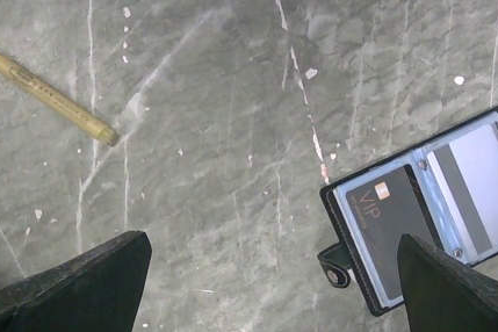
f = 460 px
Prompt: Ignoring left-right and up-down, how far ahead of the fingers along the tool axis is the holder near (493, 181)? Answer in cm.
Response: Roughly 13.9 cm.

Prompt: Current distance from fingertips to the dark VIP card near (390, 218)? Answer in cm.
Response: Around 18.7 cm, I'd say.

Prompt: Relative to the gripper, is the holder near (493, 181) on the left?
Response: no

